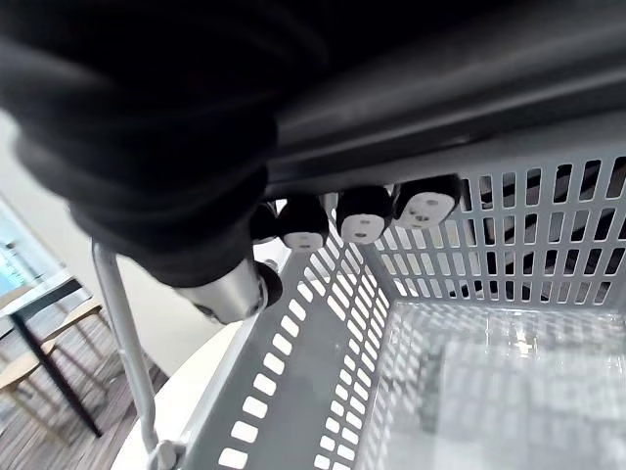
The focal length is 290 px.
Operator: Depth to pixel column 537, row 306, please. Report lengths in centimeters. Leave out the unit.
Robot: 27.2
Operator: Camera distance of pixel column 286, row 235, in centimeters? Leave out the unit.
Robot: 9.2
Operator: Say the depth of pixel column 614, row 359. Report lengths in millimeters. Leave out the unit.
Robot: 235
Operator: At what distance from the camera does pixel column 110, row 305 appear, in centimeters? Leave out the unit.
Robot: 9.8
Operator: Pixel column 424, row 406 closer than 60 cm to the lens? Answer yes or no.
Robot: Yes.
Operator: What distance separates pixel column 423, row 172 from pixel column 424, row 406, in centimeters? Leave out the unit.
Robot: 26.2
